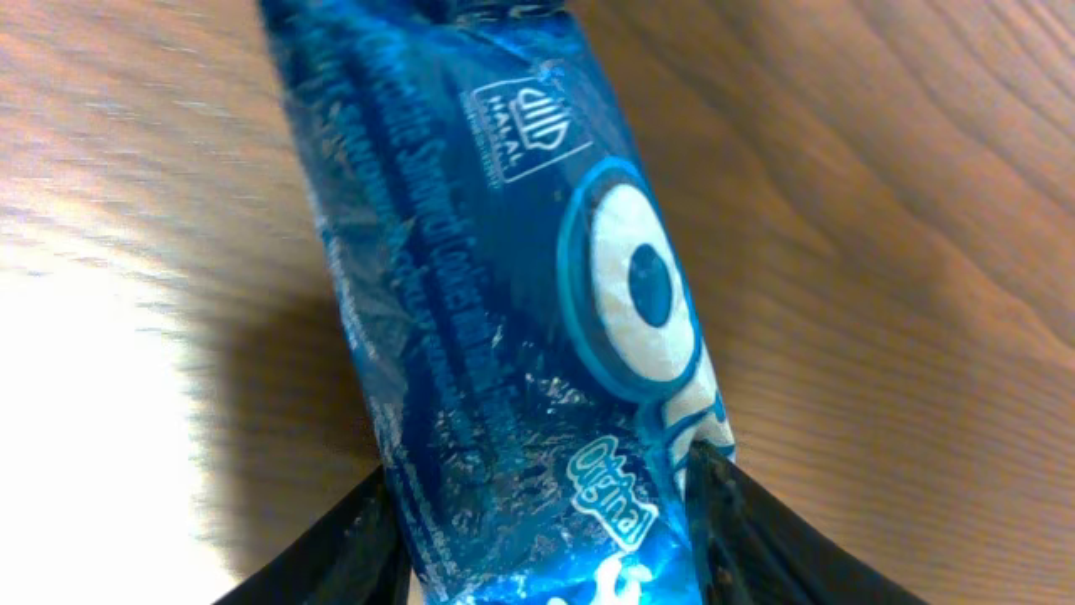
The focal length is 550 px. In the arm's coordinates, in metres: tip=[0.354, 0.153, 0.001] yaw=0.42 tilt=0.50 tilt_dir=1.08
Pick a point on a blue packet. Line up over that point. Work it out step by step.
Blue packet: at (516, 310)
Where the gripper would land: (531, 500)
Gap right in the image ≈ -0.008 m
Gap up in the image ≈ 0.035 m
Image right, in the arm's axes = (cos(yaw), sin(yaw)) = (cos(0.42), sin(0.42)) = (0.913, 0.408)
Image up, in the arm's axes = (-sin(yaw), cos(yaw)) = (-0.408, 0.913)
Move = gap right × image right + gap up × image up = -0.008 × (0.913, 0.408) + 0.035 × (-0.408, 0.913) = (-0.022, 0.029) m
Goal = tip + move = (0.354, 0.153) + (-0.022, 0.029) = (0.332, 0.182) m
Distance to move = √((-0.022)² + 0.029²) = 0.036 m
Lined up before moving (within 0.02 m)? 0.036 ≥ 0.02, so no
